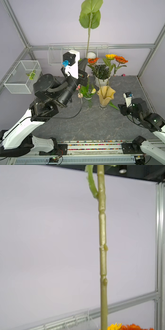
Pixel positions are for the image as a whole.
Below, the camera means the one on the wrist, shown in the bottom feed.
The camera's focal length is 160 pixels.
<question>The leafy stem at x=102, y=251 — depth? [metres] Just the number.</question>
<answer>0.10</answer>
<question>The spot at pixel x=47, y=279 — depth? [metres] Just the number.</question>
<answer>0.62</answer>
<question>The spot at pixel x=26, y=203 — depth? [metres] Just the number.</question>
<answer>0.60</answer>
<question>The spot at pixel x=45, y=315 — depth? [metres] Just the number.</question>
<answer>0.62</answer>
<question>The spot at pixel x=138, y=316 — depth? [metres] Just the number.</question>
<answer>0.82</answer>
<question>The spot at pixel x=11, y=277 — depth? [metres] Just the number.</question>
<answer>0.58</answer>
